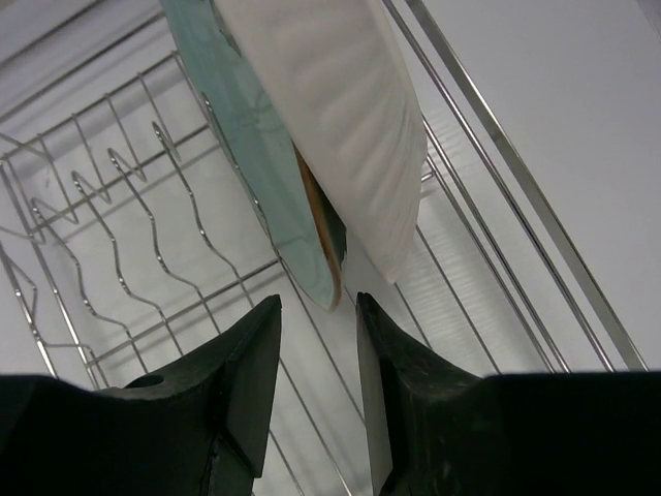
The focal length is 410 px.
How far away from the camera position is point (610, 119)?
27.5 cm

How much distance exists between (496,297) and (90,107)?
0.341 metres

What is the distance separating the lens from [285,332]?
0.294m

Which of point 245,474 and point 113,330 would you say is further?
point 113,330

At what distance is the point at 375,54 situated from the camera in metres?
0.132

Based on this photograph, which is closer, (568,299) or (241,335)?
(241,335)

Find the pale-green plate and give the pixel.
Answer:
[249,146]

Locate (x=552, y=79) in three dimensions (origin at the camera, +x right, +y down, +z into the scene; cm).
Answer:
(15.3, -12.0, 28.2)

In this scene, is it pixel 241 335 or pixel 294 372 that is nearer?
pixel 241 335

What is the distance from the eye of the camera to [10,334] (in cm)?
31.9

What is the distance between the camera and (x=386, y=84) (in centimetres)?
13.8

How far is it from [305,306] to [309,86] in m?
0.209

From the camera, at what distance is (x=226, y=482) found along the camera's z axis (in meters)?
0.073

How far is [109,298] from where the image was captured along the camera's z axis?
312 millimetres

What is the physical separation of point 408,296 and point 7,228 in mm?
322

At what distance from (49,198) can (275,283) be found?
0.199 meters

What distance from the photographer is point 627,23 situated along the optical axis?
278 millimetres

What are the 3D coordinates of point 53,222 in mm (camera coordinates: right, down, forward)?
(-223, -23, 322)
